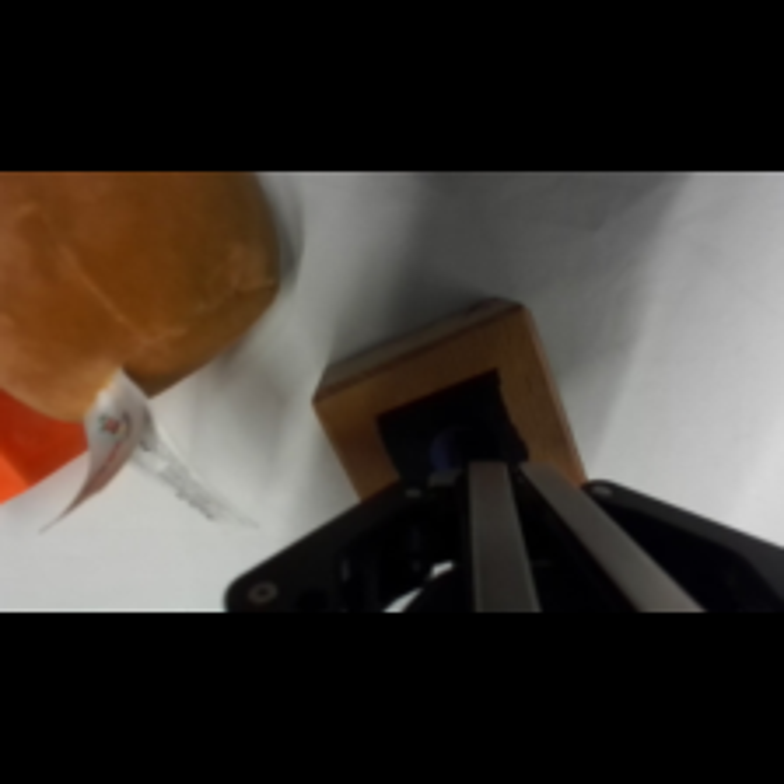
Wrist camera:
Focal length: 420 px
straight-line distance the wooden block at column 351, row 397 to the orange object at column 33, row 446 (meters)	0.12
